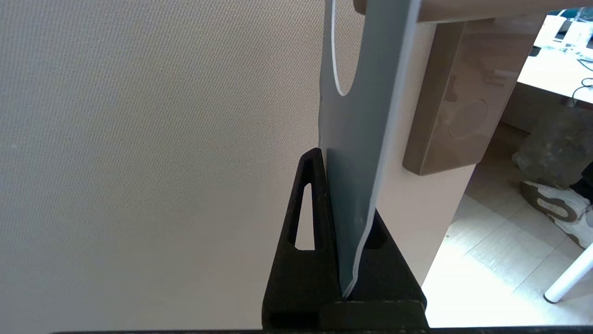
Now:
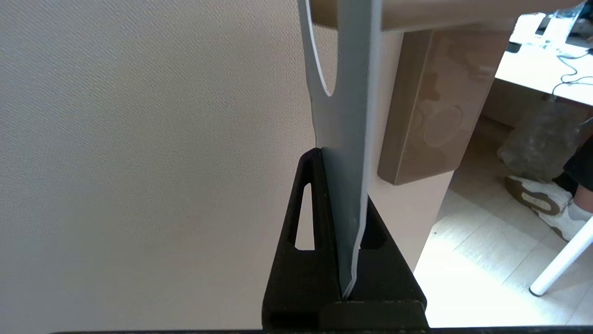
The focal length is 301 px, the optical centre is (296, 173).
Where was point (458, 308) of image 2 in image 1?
[470, 312]
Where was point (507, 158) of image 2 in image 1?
[523, 164]
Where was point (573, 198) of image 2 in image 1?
[591, 205]
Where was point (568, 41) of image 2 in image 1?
[589, 45]
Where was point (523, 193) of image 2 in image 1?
[539, 198]
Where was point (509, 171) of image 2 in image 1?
[525, 177]
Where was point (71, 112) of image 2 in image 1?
[145, 92]
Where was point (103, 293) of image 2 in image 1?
[149, 265]
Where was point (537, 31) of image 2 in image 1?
[557, 35]
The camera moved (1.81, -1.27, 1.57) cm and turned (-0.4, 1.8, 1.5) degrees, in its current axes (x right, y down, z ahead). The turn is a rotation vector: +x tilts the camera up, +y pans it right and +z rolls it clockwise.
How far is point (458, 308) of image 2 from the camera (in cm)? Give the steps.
Same point in image 1: (470, 312)
Lens distortion: small
Without the rotation = (470, 312) rotated by (0.4, -1.8, -1.5) degrees = (461, 303)
Shift in y = 303 − 308 = -5 px, too small to triangulate
Estimated depth ≈ 104.2 cm
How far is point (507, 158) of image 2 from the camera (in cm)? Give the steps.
Same point in image 1: (523, 164)
Lens distortion: small
Without the rotation = (523, 164) rotated by (0.4, -1.8, -1.5) degrees = (508, 156)
Shift in y = 156 − 158 = -2 px, too small to triangulate
Estimated depth ≈ 160.0 cm
